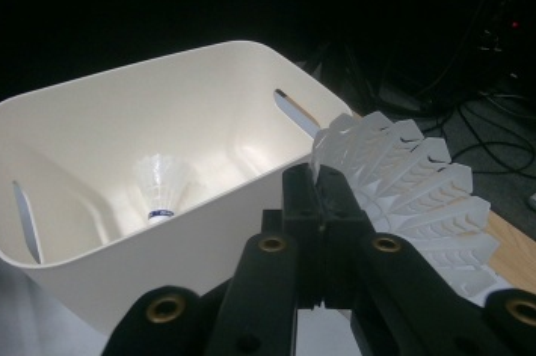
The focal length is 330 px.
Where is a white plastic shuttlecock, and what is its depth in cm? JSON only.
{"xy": [163, 172], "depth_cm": 34.6}
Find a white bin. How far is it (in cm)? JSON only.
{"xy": [184, 104], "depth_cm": 36.5}
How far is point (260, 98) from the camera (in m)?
0.386
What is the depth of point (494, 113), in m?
1.643
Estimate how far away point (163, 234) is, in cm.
19.9
